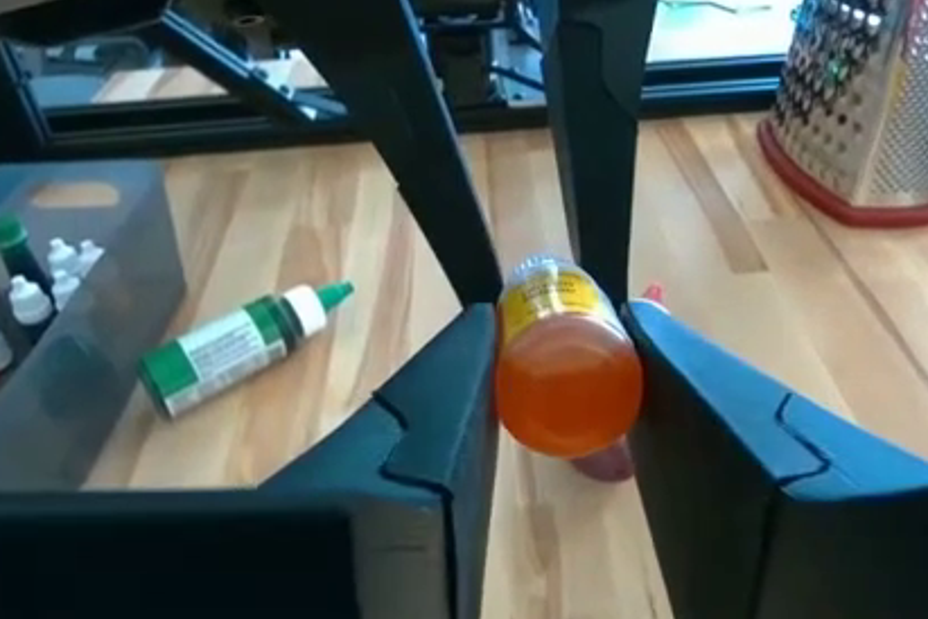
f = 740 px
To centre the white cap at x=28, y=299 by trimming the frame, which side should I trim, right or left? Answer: Right
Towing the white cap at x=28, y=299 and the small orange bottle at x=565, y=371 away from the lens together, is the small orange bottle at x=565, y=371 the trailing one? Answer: Yes
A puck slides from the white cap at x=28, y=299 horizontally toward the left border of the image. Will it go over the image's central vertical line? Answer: No
